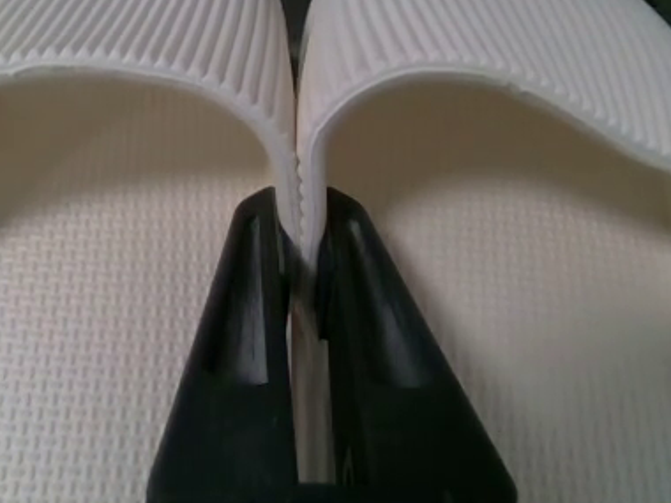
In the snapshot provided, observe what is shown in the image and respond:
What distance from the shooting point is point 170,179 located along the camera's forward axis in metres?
0.205

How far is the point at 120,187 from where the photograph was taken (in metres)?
0.203

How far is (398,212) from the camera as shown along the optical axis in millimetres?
179

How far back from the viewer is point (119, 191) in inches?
7.98

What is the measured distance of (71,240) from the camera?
19.3 cm

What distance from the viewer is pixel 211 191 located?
20.2cm

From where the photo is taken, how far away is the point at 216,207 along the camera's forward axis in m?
0.202

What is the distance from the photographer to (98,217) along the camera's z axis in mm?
198
